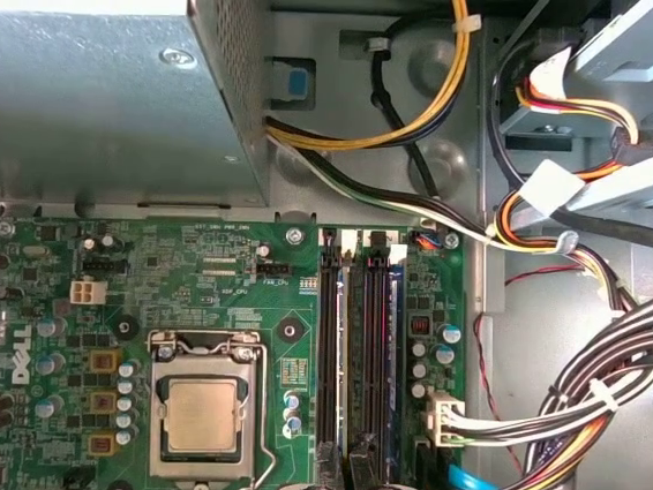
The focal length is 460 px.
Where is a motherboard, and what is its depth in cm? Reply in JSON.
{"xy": [149, 368], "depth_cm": 20.6}
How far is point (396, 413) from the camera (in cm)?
19.8
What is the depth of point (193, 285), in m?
0.21
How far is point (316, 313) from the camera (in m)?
0.21
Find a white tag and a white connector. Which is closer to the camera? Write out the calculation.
White tag: at (552, 185), depth ≈ 14.3 cm
White connector: at (441, 402), depth ≈ 18.9 cm
Depths: 14.3 < 18.9
Answer: white tag
